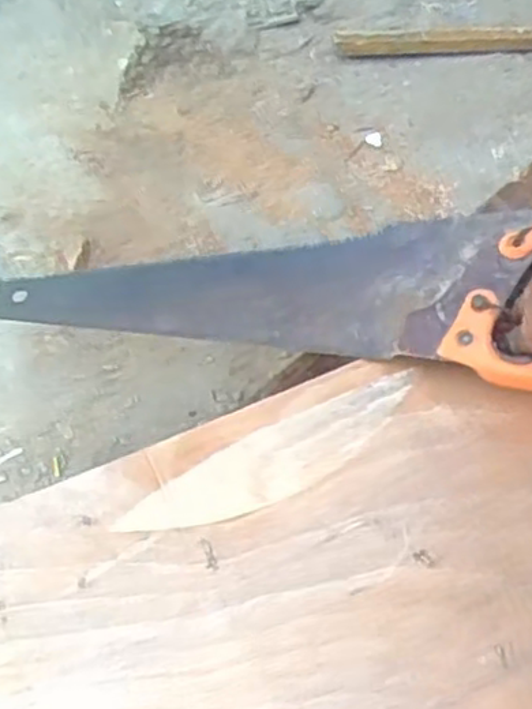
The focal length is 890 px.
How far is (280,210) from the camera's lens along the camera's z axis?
3.032 feet

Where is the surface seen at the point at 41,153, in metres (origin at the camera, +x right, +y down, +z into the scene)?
(-0.253, -0.230, 1.022)

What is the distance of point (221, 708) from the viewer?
51.7cm

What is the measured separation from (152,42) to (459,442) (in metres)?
0.678

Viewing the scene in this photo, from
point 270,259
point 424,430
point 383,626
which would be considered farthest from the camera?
point 270,259

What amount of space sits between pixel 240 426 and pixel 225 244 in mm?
362

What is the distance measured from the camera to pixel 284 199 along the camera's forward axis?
92.9 centimetres

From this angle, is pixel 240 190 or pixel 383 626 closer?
pixel 383 626

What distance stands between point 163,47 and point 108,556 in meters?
0.700

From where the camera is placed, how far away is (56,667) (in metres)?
0.528

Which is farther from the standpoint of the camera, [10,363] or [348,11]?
[348,11]

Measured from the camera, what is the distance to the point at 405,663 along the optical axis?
531 millimetres

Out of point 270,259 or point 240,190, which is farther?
point 240,190

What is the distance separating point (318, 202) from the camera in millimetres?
926

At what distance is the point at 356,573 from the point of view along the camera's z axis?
0.562 meters

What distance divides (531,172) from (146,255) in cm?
41.9

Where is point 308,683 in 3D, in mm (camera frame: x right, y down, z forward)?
(26, 189, 526)

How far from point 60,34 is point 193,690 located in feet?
2.865

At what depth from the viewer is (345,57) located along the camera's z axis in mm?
1060

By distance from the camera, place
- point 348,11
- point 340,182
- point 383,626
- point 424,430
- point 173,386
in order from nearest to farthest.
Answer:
point 383,626
point 424,430
point 173,386
point 340,182
point 348,11

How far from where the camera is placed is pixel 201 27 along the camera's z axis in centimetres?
107.0

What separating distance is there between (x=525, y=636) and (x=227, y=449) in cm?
22.4

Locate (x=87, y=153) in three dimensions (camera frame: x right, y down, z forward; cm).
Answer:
(-20.2, -23.0, 102.1)
